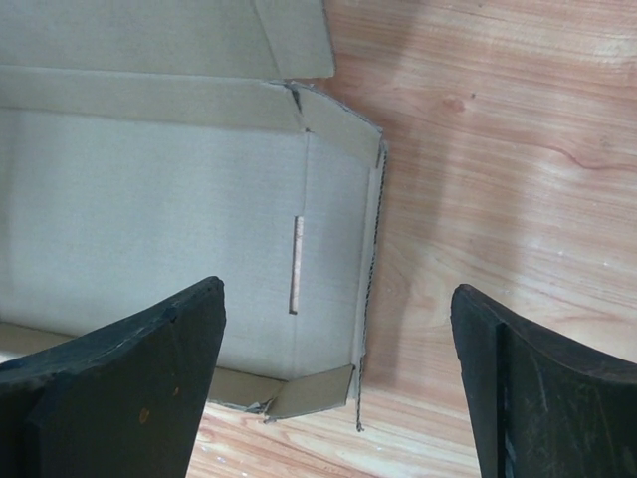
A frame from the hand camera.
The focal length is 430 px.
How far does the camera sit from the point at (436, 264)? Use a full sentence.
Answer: Along the camera's viewing axis, the point at (436, 264) is 193 millimetres out.
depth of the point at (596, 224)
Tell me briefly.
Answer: The point at (596, 224) sits 170 millimetres from the camera.
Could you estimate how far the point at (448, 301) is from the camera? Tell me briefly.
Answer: The scene depth at the point at (448, 301) is 195 millimetres.
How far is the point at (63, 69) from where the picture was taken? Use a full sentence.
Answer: The point at (63, 69) lies at roughly 198 millimetres from the camera.
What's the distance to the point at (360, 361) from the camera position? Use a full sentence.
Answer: In camera coordinates, the point at (360, 361) has a depth of 214 millimetres.
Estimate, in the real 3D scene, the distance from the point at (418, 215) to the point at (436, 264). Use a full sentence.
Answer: The actual distance between the point at (418, 215) and the point at (436, 264) is close to 24 millimetres.
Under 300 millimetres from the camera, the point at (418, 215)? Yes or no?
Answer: yes
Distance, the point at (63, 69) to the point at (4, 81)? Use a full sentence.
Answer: The Euclidean distance from the point at (63, 69) to the point at (4, 81) measures 44 millimetres.
